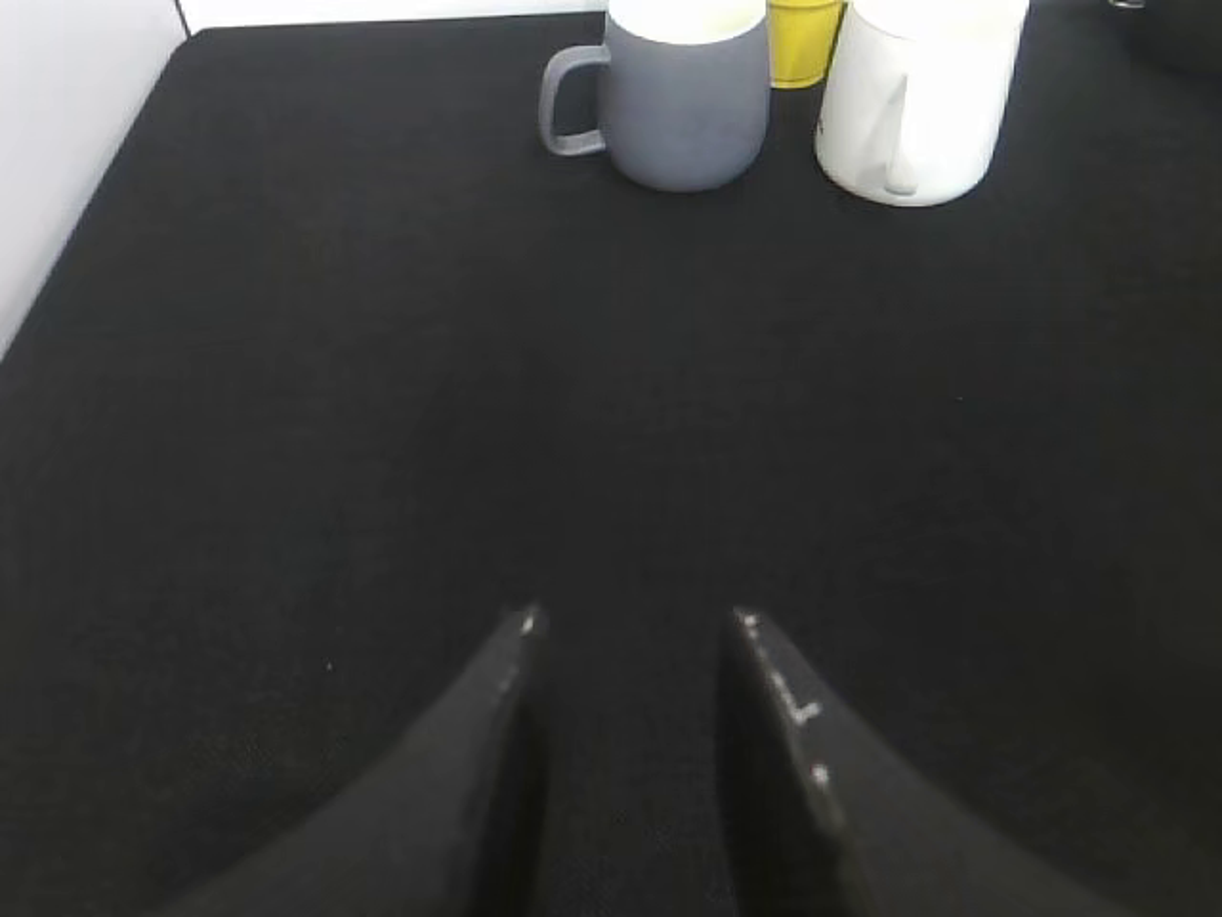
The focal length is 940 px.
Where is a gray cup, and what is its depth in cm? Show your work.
Location: (680, 104)
Edge pixels: (541, 91), (768, 100)
Size in the image = √((768 − 541)² + (100 − 91)²) = 227 px
Physical size ≈ 11.4 cm
Distance from the camera = focal length × physical size ÷ size in the image = 940 × 11.4 ÷ 227 = 47.2 cm
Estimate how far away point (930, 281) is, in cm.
43.5
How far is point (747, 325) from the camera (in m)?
0.418
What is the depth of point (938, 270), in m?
0.440
